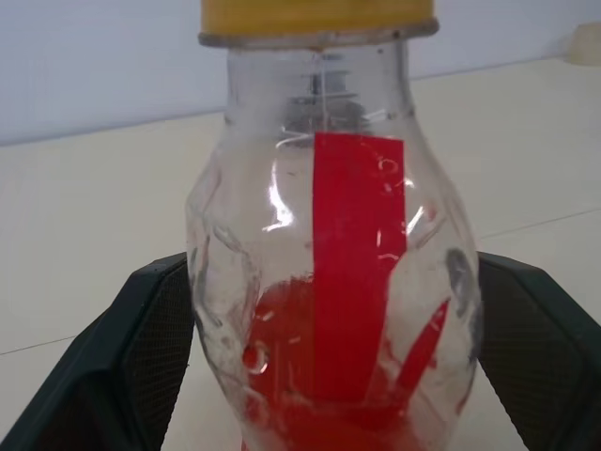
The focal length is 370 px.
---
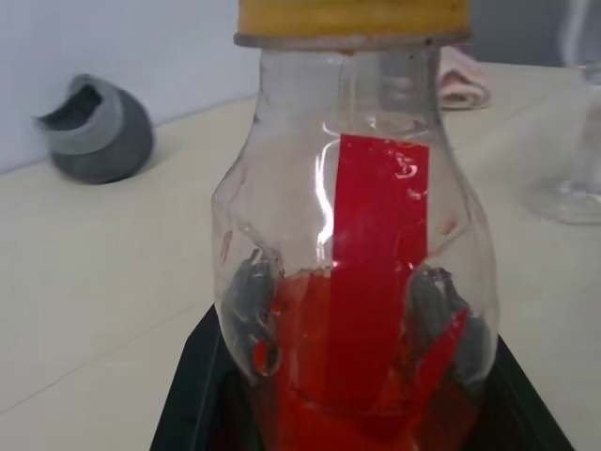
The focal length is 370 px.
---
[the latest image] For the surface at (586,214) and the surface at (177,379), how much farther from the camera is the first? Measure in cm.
Around 20.6 cm.
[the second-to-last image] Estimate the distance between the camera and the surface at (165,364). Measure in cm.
Around 7.1 cm.
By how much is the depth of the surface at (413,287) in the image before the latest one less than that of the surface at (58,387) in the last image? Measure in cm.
13.2 cm.
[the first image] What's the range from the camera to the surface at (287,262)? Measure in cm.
Around 7.1 cm.
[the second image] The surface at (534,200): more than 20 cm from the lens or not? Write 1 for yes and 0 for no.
1
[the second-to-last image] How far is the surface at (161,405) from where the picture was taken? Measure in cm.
Around 6.8 cm.
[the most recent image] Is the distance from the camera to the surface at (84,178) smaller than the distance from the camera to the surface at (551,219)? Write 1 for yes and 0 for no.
0
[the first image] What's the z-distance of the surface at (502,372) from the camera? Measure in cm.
Around 7.5 cm.
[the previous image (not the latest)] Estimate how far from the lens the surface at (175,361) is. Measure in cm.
Around 7.6 cm.
